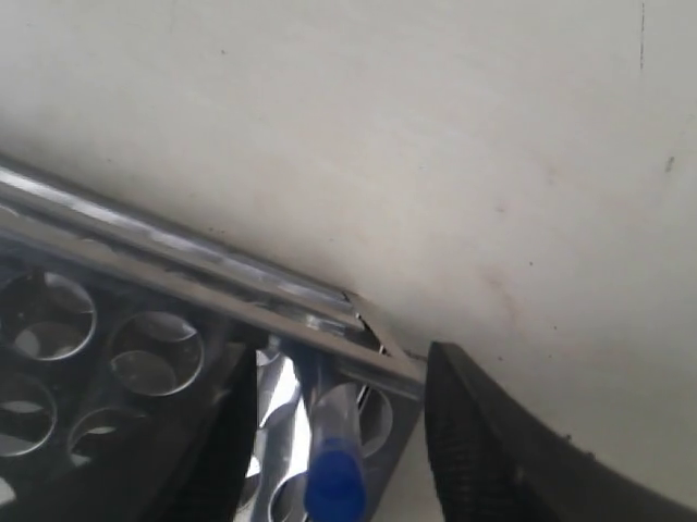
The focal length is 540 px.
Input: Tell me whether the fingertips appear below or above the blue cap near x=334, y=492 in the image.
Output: above
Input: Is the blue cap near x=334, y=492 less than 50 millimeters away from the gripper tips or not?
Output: yes
